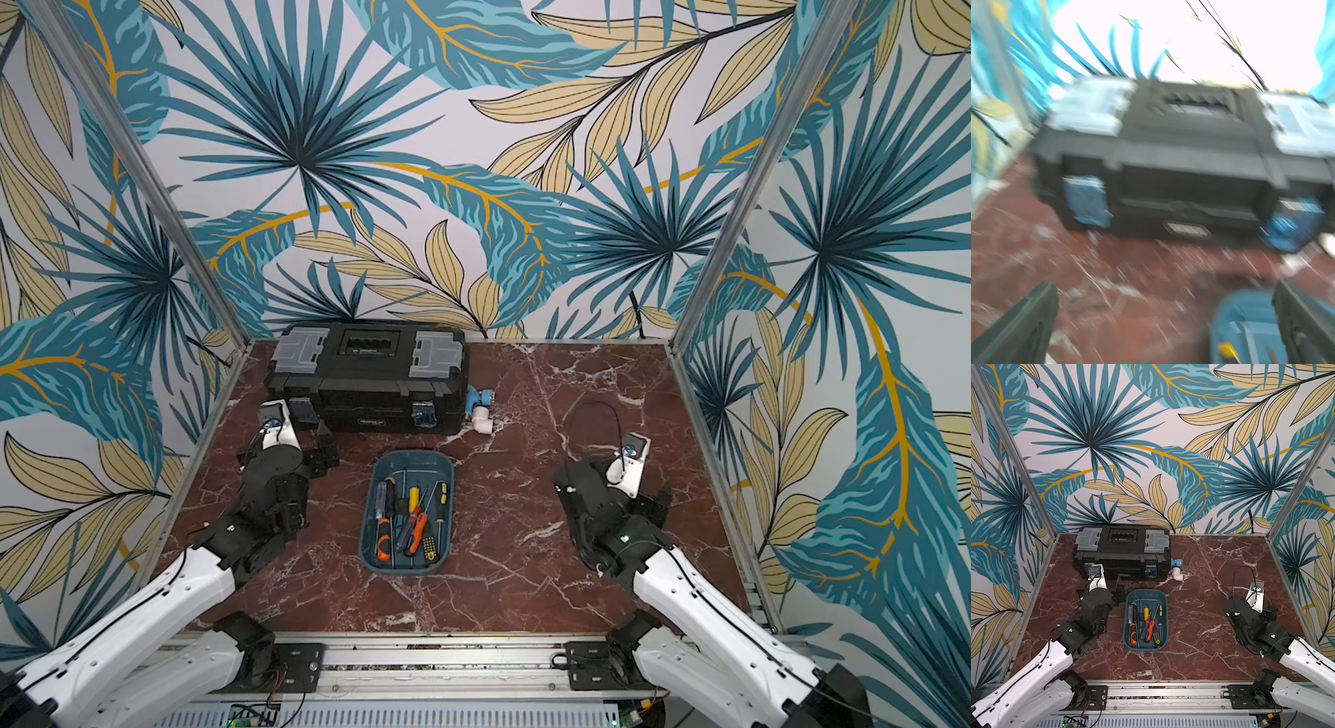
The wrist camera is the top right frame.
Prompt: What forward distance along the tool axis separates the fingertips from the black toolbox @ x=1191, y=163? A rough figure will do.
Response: 160 mm

